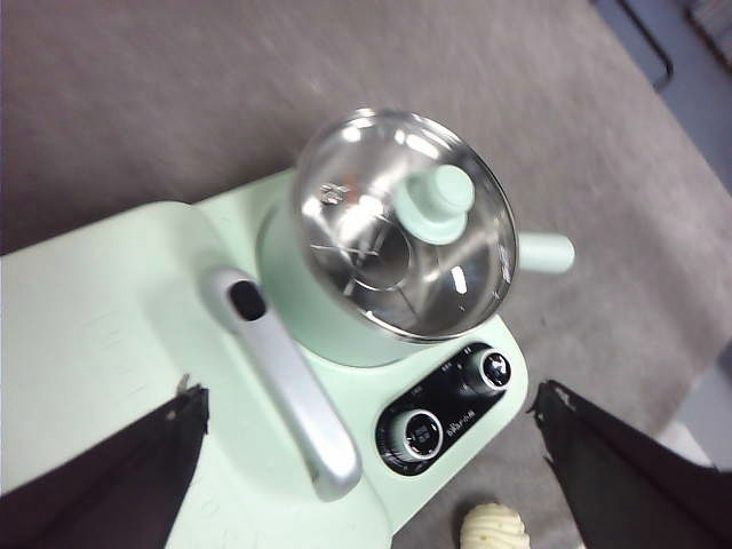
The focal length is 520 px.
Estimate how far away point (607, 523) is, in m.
0.092
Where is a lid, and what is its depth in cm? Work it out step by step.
Pixel: (405, 220)
Endpoints: (301, 159), (508, 287)
Size in pixels = √((508 - 301)² + (287 - 159)²) = 243 px
Physical size ≈ 15.3 cm
Distance = focal length × physical size / size in pixels = 520 × 15.3 / 243 = 32.7 cm
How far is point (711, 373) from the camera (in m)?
0.631
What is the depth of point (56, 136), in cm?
39.0
